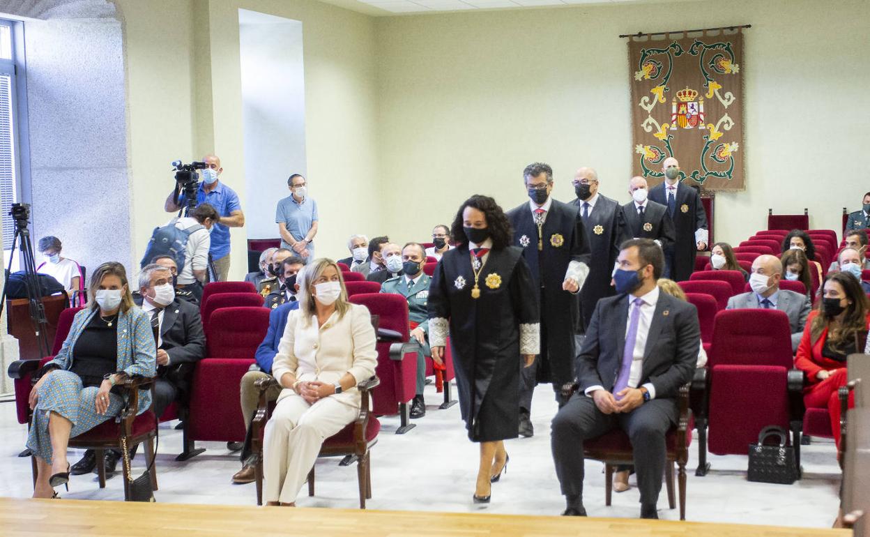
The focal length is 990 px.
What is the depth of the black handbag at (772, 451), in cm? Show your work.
Edges: (772, 425), (772, 483)
Real size ≈ 27.4 cm
Size in pixels = 483 − 425 = 58 px
Depth = focal length × real size / size in pixels = 990 × 27.4 / 58 = 467.7 cm
